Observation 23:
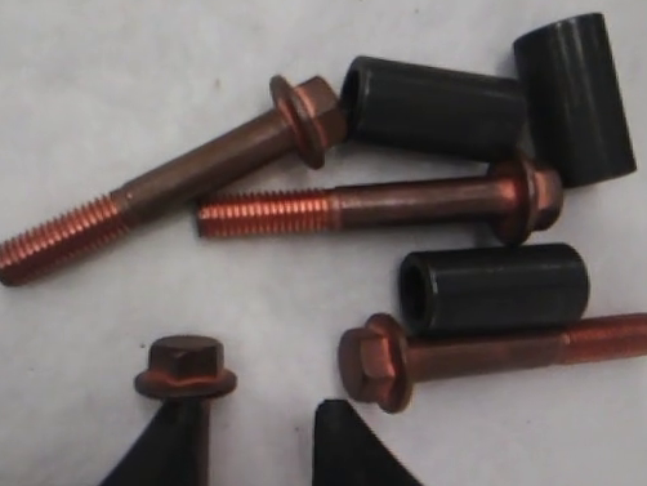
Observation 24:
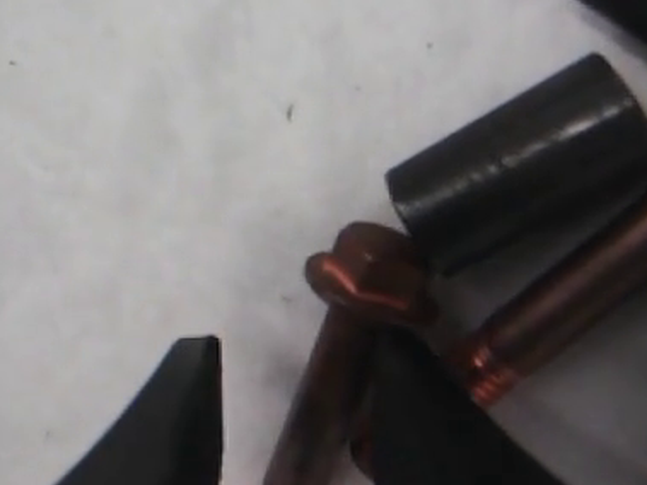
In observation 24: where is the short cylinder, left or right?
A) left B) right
B
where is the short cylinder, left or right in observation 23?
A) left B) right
B
